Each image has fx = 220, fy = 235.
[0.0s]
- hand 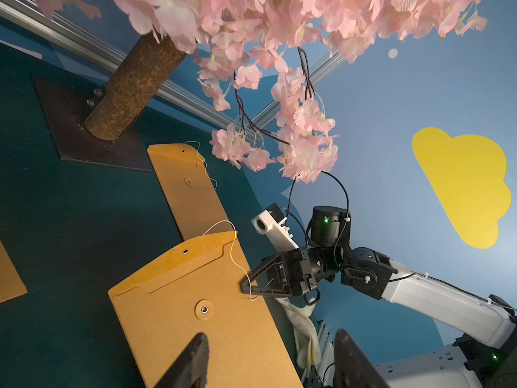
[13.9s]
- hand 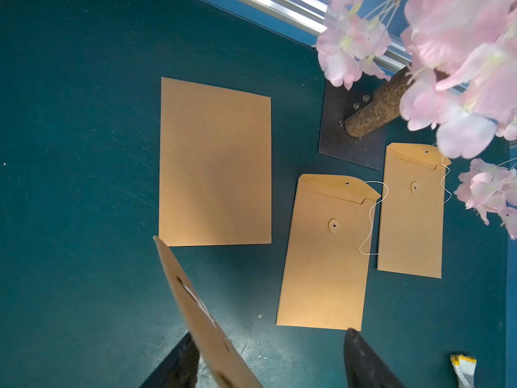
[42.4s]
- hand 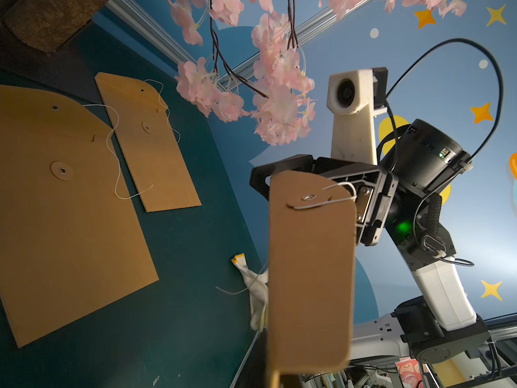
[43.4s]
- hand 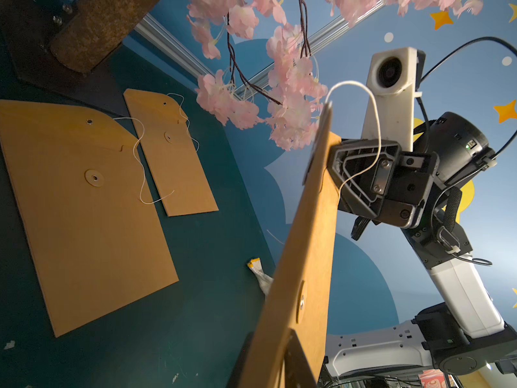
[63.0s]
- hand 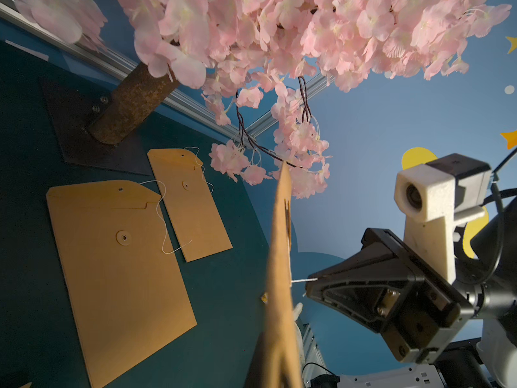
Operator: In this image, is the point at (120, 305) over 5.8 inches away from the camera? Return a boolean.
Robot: true
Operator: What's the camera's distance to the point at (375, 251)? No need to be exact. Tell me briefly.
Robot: 7 inches or so.
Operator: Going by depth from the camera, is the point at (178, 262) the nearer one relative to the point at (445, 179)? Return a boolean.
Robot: false
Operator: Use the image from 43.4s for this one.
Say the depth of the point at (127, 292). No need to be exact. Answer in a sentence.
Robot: Its depth is about 11 inches.
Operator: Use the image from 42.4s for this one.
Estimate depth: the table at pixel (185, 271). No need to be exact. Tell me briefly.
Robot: About 16 inches.
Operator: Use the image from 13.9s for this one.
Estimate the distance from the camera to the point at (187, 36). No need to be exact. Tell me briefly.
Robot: Looks like 14 inches.
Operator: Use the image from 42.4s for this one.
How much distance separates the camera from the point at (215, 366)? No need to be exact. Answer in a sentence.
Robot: Its depth is about 15 inches.
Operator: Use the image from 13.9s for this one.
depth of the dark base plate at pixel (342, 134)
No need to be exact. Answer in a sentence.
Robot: It's roughly 16 inches from the lens.
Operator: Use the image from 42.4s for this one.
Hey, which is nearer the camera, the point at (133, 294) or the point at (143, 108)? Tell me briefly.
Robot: the point at (133, 294)
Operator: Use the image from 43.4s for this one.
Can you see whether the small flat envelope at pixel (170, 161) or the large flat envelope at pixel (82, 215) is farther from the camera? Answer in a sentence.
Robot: That's the small flat envelope.
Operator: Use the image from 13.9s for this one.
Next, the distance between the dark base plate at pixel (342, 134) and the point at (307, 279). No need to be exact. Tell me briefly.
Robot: Best guess: 10 inches.
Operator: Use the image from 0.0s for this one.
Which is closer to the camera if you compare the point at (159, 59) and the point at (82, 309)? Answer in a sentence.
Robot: It's the point at (82, 309).
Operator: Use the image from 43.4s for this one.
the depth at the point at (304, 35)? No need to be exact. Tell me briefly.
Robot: Approximately 13 inches.
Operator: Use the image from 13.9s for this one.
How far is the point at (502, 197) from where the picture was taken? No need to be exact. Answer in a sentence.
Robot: Its depth is about 9 inches.
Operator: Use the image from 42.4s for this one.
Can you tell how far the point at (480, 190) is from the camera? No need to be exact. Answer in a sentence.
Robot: Its depth is about 23 inches.
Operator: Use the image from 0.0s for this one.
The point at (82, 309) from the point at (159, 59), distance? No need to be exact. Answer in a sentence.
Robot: My estimate is 12 inches.
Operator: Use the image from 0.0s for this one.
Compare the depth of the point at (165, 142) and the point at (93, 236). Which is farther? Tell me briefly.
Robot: Probably the point at (165, 142).
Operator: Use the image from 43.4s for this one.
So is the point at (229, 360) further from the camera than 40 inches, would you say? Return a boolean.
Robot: false
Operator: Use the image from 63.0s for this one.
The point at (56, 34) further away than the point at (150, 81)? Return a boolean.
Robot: false
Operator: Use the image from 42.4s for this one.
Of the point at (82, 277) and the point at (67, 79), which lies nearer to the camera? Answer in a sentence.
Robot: The point at (82, 277) is the nearer one.
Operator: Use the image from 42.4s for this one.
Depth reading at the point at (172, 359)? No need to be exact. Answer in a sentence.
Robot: The point at (172, 359) sits about 13 inches away.
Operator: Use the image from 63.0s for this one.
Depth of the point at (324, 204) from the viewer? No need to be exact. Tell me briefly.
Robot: Roughly 30 inches from the viewpoint.
